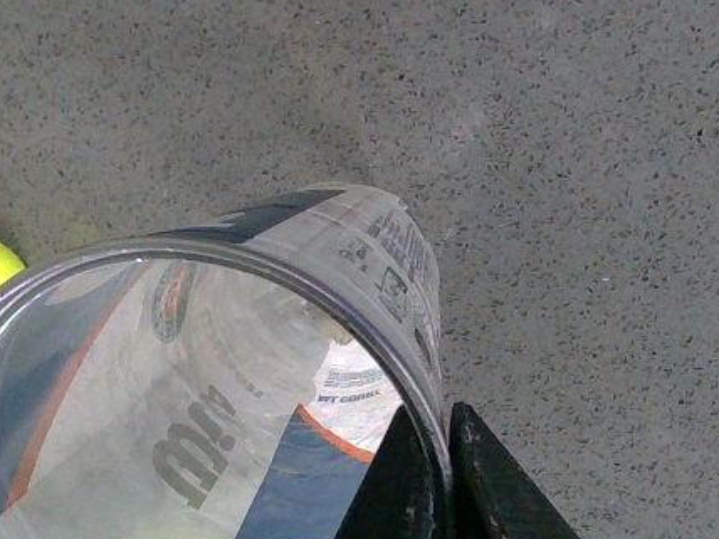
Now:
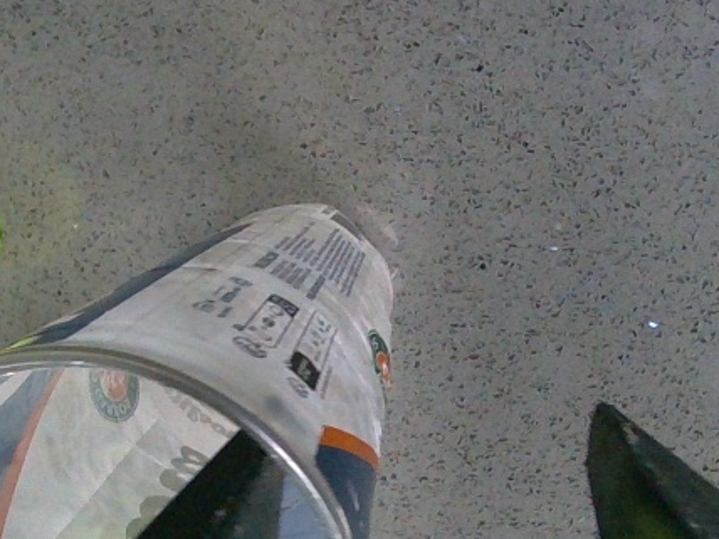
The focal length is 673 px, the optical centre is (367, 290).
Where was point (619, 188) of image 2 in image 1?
[549, 162]
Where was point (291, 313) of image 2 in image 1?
moved
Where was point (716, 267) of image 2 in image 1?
[656, 218]
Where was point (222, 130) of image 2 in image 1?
[195, 171]
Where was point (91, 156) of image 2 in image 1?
[94, 212]
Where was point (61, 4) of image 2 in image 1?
[43, 89]
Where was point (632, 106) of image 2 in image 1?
[547, 85]
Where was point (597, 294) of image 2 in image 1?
[548, 260]
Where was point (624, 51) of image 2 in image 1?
[528, 36]
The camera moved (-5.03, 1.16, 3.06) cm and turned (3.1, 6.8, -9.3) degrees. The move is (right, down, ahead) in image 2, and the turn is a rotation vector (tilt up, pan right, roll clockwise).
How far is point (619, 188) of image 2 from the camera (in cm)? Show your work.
Same point in image 1: (549, 162)
Lens distortion: small
Corrected for the turn = (549, 162) rotated by (-3.1, -6.8, 9.3) degrees = (479, 226)
Disparity in x = 479 - 619 = -140 px
Pixels from centre = 479 - 367 = 112 px
Depth = (focal length * move right - pixels from centre * move ahead) / disparity = (673 * (-5.03) - 112 * 3.06) / (-140) = (-3385.19 - 342.72) / (-140) = -3727.91 / (-140) = 26.6 cm
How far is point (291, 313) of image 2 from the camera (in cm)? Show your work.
Same point in image 1: it moved, so can't triangulate
Estimated depth ~ 12.4 cm
